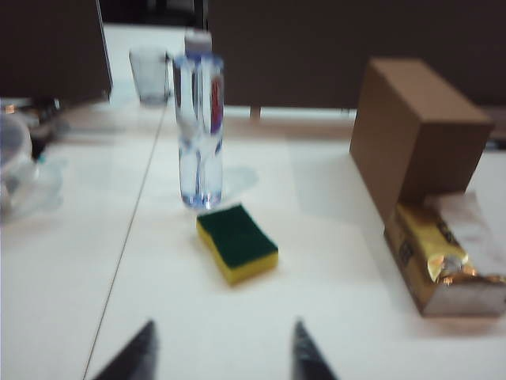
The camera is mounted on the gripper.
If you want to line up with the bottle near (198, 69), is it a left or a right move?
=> left
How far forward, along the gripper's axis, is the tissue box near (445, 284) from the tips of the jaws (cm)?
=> 22.6
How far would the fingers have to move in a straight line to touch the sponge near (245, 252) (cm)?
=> 34.4
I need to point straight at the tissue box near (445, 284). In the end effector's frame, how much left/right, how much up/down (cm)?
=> 20.5 to the right / 19.5 down
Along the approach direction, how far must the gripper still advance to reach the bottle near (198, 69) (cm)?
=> 37.2
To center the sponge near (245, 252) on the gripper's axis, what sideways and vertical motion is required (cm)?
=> 1.1 to the left / 19.8 down
